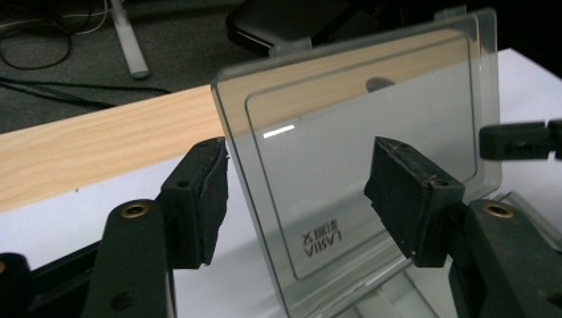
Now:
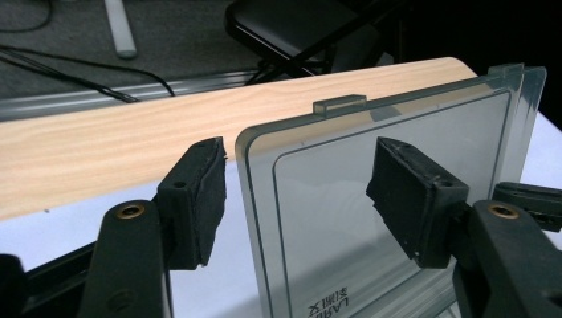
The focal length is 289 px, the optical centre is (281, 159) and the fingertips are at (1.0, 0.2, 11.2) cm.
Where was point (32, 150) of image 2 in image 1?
[62, 146]
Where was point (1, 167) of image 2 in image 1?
[37, 162]
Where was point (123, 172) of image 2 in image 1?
[140, 158]
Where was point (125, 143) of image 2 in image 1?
[139, 134]
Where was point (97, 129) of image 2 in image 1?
[114, 124]
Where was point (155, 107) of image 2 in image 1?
[162, 102]
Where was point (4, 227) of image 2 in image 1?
[39, 207]
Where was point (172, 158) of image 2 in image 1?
[183, 142]
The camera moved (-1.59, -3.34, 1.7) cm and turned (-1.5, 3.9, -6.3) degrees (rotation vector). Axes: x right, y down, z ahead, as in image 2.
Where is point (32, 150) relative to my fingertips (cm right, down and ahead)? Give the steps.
Same point in image 1: (62, 146)
Lens distortion: small
Corrected for the turn = (62, 146) rotated by (1.5, -3.9, 6.3) degrees = (32, 111)
Parallax in y = 111 - 150 = -39 px
Pixels from centre = 111 - 159 = -48 px
Depth = (focal length * move down - pixels from centre * move ahead) / parallax = (289 * (-3.34) - (-48) * 1.7) / (-39) = (-965.26 - (-81.6)) / (-39) = -883.66 / (-39) = 22.7 cm
Right of the camera ~ -19.8 cm
Down from the camera ~ -0.7 cm
From the fingertips = (right, down, depth) - fingertips = (-19.8, -0.7, 22.7) - (1.0, 0.2, 11.2) = (-20.8, -0.9, 11.5) cm
Would the fingertips close on that exact spot? no
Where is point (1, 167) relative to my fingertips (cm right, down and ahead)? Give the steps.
Same point in image 1: (37, 162)
Lens distortion: small
Corrected for the turn = (37, 162) rotated by (1.5, -3.9, 6.3) degrees = (3, 125)
Parallax in y = 125 - 167 = -42 px
Pixels from centre = 125 - 159 = -34 px
Depth = (focal length * move down - pixels from centre * move ahead) / parallax = (289 * (-3.34) - (-34) * 1.7) / (-42) = (-965.26 - (-57.8)) / (-42) = -907.46 / (-42) = 21.6 cm
Right of the camera ~ -21.1 cm
Down from the camera ~ 0.6 cm
From the fingertips = (right, down, depth) - fingertips = (-21.1, 0.6, 21.6) - (1.0, 0.2, 11.2) = (-22.1, 0.4, 10.4) cm
Would the fingertips close on that exact spot? no
